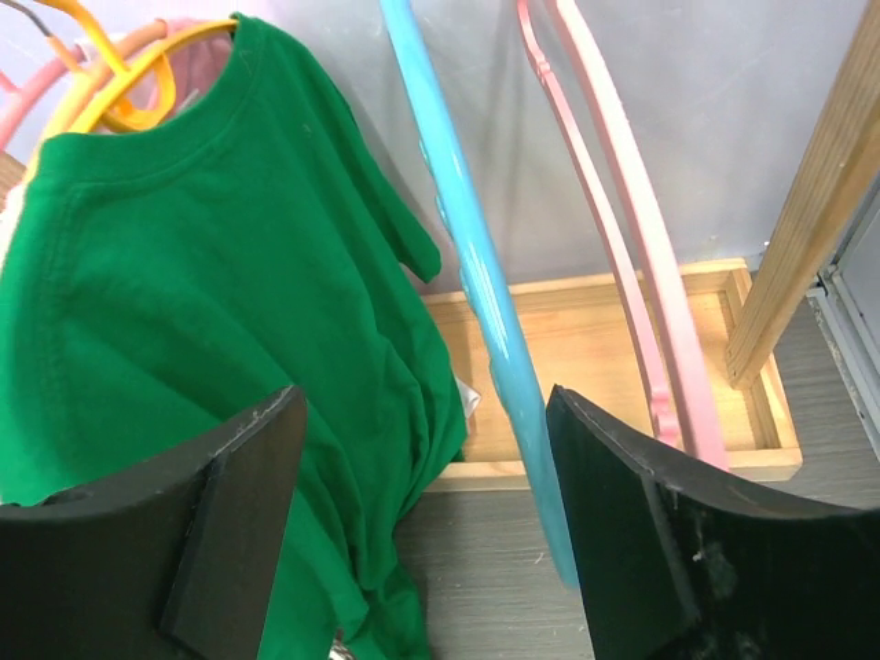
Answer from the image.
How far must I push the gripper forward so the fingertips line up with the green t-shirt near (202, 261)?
It's 127mm.
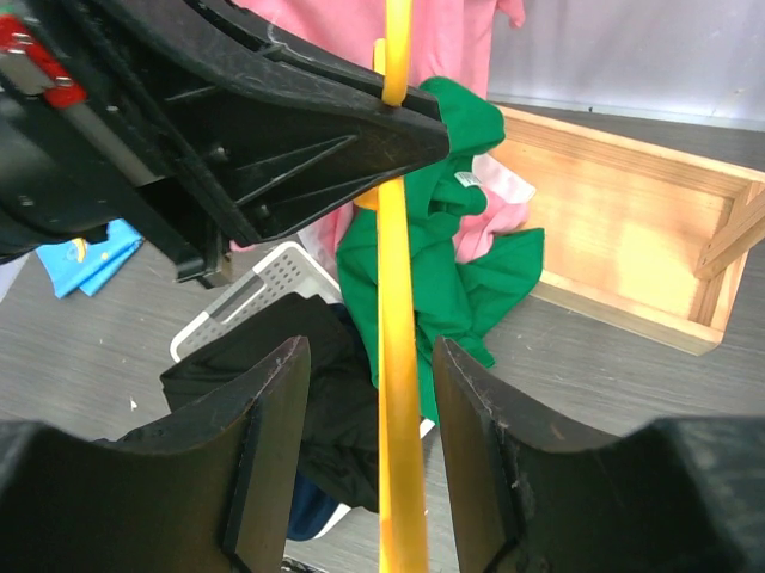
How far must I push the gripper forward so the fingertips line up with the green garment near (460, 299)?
It's 259mm.
